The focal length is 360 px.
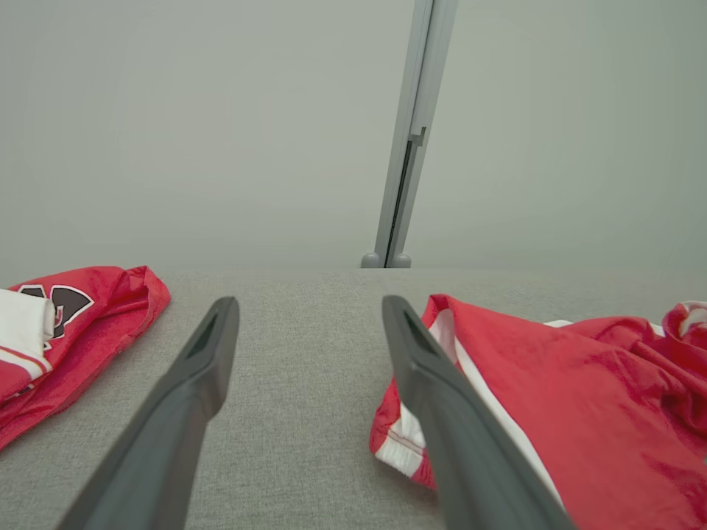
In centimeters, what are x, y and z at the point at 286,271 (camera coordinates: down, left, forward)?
(0.8, 8.2, 43.6)

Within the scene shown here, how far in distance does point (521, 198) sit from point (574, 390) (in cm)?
65.6

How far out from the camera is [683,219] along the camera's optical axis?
931 mm

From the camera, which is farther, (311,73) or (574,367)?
(311,73)

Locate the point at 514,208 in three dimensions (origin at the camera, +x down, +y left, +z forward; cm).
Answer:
(-12.2, -35.0, 82.4)

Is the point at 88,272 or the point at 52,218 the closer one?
the point at 88,272

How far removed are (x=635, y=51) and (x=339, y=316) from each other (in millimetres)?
804

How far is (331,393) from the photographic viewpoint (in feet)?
0.829

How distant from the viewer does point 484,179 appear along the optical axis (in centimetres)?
77.8

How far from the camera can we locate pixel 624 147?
2.654 feet

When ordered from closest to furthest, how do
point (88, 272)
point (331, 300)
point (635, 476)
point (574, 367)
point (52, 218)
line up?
point (635, 476) → point (574, 367) → point (88, 272) → point (331, 300) → point (52, 218)

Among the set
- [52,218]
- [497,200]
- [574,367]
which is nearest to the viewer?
[574,367]

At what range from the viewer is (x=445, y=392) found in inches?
2.89

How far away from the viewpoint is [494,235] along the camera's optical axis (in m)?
0.847

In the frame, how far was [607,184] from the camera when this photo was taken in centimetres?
84.2

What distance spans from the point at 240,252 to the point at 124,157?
27.4cm

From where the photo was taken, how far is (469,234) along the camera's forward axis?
2.731 feet

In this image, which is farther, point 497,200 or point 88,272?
point 497,200

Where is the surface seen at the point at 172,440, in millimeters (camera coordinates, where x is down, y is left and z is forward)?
(32, 33, 61)

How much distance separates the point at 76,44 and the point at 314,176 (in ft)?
1.435

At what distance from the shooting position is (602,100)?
0.751 metres

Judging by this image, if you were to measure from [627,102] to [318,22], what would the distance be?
2.065ft

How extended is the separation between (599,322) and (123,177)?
28.74 inches
